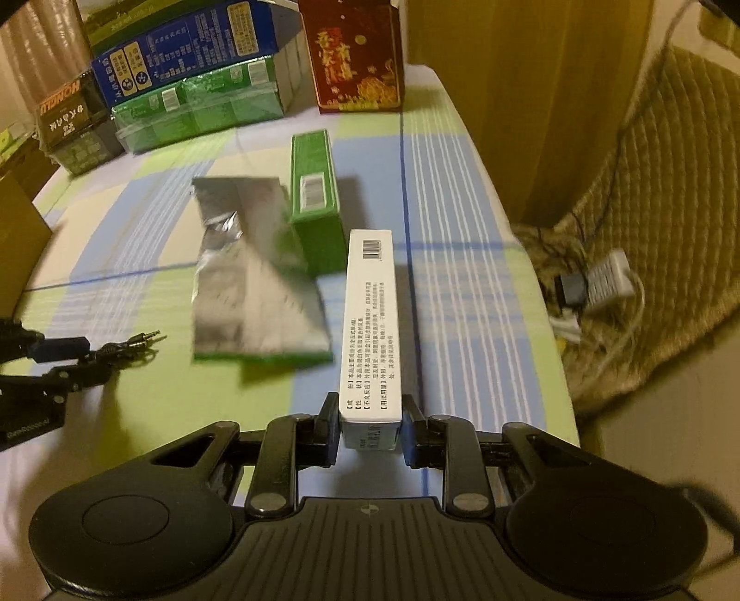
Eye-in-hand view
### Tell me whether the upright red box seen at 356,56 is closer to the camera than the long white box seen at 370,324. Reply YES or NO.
NO

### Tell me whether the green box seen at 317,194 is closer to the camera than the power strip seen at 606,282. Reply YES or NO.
YES

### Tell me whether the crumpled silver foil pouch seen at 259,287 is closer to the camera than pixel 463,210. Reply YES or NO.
YES

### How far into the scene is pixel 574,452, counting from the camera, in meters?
about 0.070 m

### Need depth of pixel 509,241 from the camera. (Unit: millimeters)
about 251 mm

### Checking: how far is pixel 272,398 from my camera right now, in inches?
about 7.8 in

